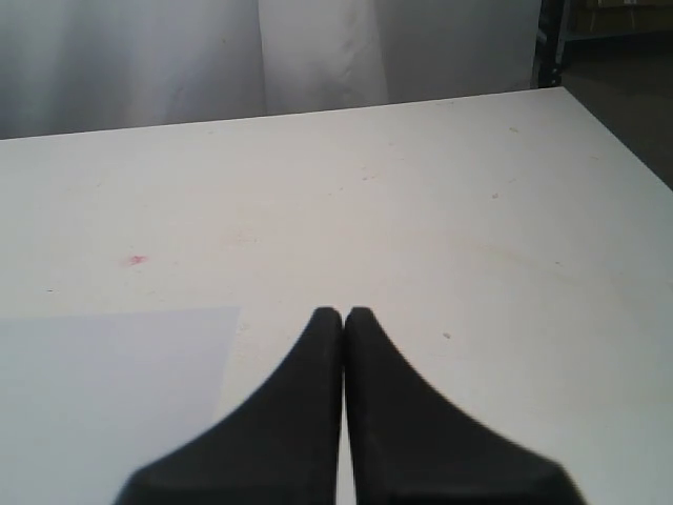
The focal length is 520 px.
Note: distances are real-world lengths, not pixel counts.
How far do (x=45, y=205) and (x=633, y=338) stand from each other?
52.3cm

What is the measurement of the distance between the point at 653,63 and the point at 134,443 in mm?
2924

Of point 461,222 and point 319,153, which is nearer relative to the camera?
point 461,222

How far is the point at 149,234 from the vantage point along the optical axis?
469mm

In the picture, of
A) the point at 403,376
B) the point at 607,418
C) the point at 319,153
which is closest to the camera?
the point at 403,376

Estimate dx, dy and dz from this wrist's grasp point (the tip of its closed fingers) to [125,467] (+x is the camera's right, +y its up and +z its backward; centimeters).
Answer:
(-11.7, -9.7, -16.7)

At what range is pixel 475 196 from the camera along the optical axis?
0.485 metres

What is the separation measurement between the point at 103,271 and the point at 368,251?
8.59 inches

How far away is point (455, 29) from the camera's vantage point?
702 millimetres

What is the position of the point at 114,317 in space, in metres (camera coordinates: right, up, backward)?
(-0.163, -0.064, -0.385)

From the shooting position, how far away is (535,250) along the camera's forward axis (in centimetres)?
41.5

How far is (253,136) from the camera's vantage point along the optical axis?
0.623 meters

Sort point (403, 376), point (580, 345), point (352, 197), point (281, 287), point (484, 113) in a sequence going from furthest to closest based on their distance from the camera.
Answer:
point (484, 113) → point (352, 197) → point (281, 287) → point (580, 345) → point (403, 376)

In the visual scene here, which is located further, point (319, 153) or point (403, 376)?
point (319, 153)

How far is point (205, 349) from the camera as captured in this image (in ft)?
1.158

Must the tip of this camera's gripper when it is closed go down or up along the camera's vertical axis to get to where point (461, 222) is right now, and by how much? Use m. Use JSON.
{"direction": "up", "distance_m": 0.040}

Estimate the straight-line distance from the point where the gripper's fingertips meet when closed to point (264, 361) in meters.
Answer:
0.232

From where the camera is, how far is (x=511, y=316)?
1.179 feet

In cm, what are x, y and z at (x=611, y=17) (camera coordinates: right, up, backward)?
(138.8, 106.7, -262.8)

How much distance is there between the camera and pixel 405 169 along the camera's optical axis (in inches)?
21.02

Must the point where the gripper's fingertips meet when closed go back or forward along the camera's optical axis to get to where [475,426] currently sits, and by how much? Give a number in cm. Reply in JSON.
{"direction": "back", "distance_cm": 5.1}

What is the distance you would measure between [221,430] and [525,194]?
46.0cm

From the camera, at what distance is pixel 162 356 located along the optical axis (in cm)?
35.1

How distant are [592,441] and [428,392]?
25.5 cm

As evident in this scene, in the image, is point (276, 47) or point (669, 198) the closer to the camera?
point (669, 198)

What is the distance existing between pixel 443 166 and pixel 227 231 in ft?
0.749

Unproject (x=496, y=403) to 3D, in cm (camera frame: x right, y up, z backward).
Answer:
(9.4, -10.1, -30.5)
